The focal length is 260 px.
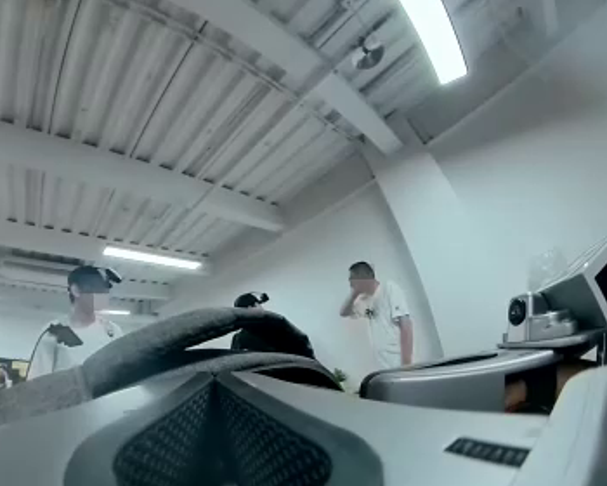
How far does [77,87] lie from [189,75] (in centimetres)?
87.1

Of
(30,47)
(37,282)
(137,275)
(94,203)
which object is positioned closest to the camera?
(30,47)

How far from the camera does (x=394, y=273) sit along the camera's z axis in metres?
2.753

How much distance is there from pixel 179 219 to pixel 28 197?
193.6 centimetres

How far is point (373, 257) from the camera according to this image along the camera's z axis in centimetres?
291.0

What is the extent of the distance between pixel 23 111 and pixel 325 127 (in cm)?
279.5

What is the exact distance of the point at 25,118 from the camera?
3.922 feet

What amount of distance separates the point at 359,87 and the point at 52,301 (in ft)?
20.429

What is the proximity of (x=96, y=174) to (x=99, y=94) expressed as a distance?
27.48 inches

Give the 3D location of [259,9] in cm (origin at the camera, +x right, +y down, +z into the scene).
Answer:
(-16.0, -136.7, 122.9)

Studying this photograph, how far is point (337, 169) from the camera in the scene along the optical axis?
329.3 centimetres

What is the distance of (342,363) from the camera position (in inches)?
110.49

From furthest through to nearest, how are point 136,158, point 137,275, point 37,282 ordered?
point 137,275 > point 37,282 > point 136,158

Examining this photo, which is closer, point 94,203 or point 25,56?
point 25,56

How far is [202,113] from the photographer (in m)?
1.923

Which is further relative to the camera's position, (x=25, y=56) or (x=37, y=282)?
(x=37, y=282)

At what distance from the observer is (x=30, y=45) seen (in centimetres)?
82.6

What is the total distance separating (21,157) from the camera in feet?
3.967

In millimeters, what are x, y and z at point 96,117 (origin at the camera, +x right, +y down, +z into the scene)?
(-1593, -1053, 1528)

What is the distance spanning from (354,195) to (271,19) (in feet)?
7.008

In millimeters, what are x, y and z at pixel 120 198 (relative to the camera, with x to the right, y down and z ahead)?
(-2069, -528, 2483)

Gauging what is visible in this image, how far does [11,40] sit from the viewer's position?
2.344ft

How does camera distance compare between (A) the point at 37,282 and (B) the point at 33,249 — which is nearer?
(B) the point at 33,249
